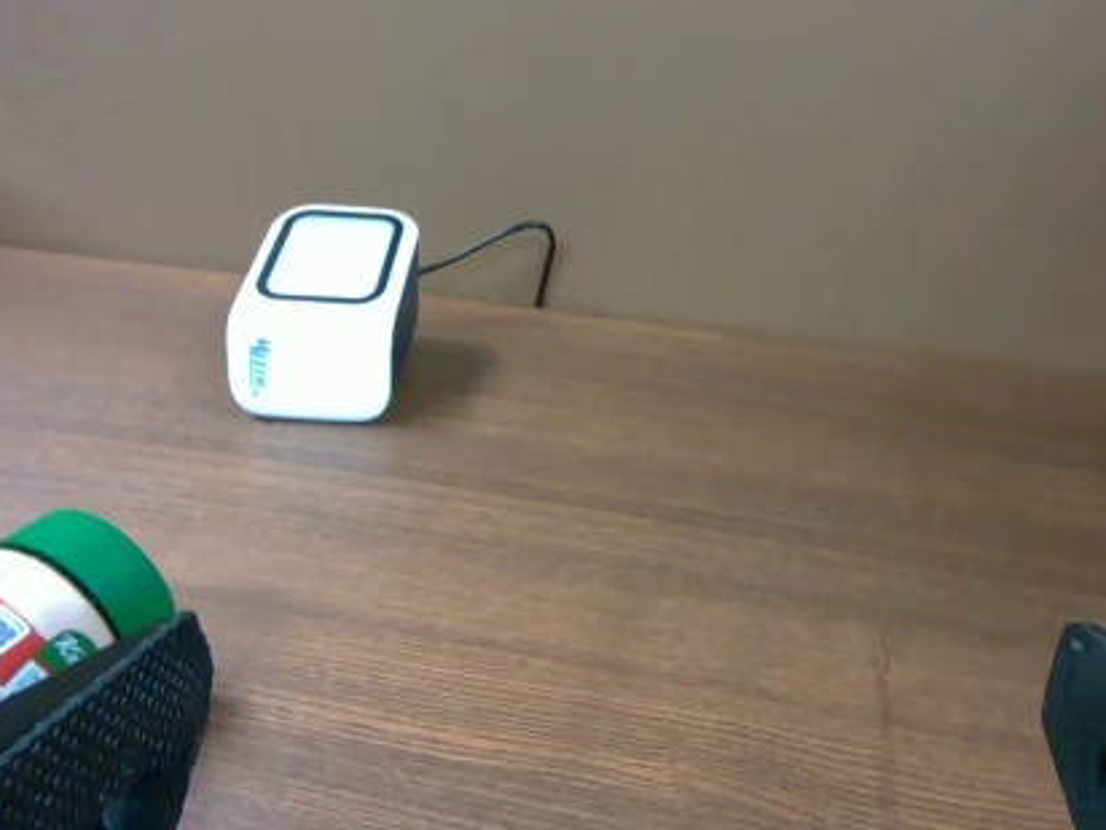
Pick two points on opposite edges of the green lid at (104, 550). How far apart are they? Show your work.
Actual size ≈ 2.2 cm
Edges: (79, 587), (120, 530)
Size in the image = √((120 - 79)² + (587 - 530)²) = 70 px
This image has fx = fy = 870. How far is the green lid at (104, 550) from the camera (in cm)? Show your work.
Depth = focal length · actual size / size in the image = 870 · 2.2 / 70 = 27.3 cm
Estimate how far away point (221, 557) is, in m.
0.380
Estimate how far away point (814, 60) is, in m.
0.547
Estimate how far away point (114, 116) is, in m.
0.627
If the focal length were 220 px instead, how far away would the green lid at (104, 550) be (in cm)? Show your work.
Depth = focal length · actual size / size in the image = 220 · 2.2 / 70 = 6.9 cm
